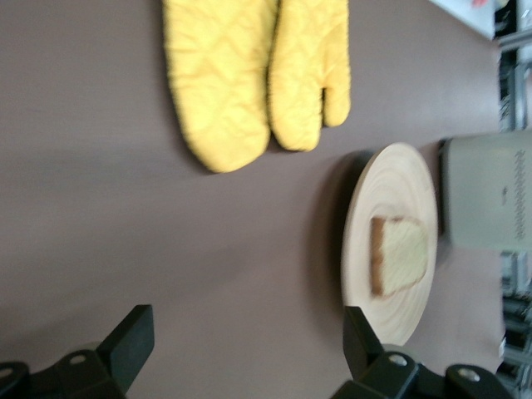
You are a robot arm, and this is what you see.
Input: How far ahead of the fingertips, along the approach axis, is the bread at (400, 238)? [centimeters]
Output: 30.6 centimeters forward.
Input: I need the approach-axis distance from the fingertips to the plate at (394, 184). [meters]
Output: Something like 0.333 meters.
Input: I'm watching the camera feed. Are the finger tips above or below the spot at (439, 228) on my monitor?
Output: The finger tips appear below the spot at (439, 228) in the photo.
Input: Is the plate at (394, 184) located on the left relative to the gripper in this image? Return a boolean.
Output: false
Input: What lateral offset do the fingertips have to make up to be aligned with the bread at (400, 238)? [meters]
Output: About 0.202 meters right.
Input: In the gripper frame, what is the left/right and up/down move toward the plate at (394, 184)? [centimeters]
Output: The gripper should go 20.1 centimeters right and 6.1 centimeters up.
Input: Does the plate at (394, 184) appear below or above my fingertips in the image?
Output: In the image, the plate at (394, 184) is above the fingertips.
